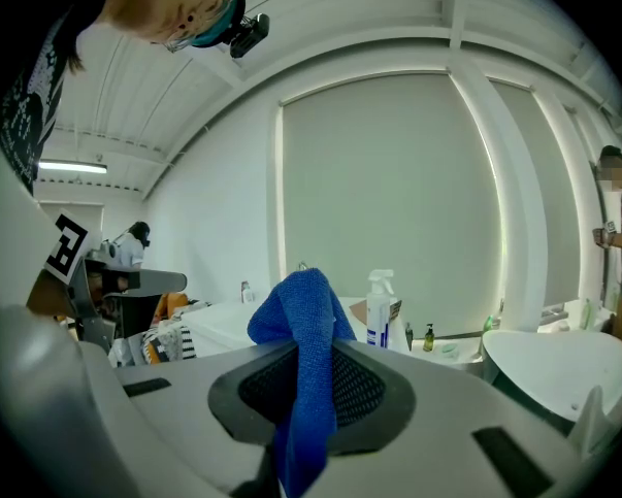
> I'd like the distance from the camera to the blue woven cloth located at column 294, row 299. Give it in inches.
Approx. 3.8in.
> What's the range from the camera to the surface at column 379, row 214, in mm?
Approx. 910mm.
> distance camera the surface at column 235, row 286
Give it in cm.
Approx. 116.8cm.
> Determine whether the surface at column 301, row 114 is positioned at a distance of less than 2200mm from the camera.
Yes.
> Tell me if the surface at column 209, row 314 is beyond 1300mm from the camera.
No.
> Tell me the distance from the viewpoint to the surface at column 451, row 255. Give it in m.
Approx. 0.746m.
